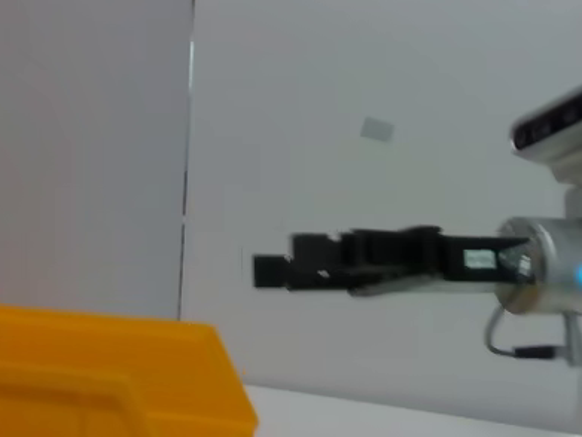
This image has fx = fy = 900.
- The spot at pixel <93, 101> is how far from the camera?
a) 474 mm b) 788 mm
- b)
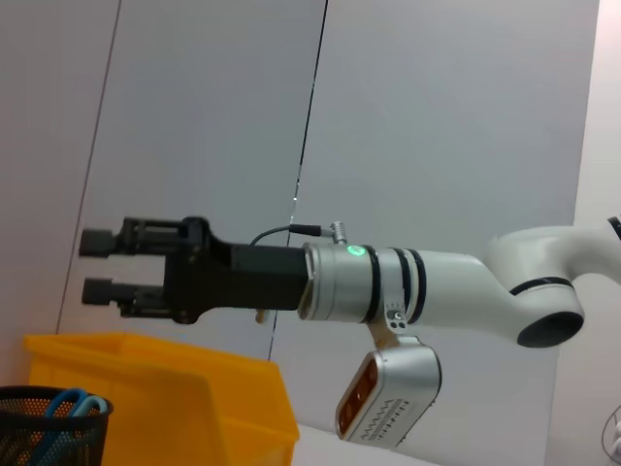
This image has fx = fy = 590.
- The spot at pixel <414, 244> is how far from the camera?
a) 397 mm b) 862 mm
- b)
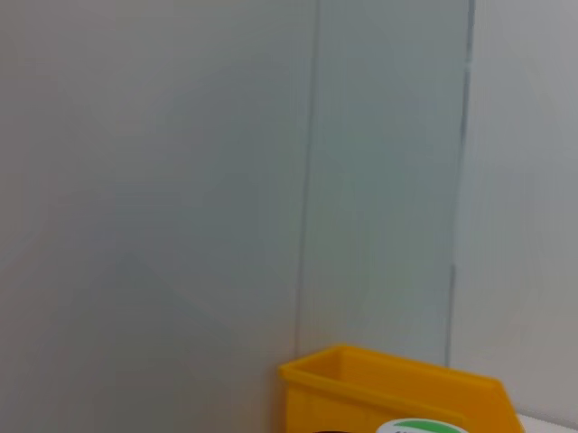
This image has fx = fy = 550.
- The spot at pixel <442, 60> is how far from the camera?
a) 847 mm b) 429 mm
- a)
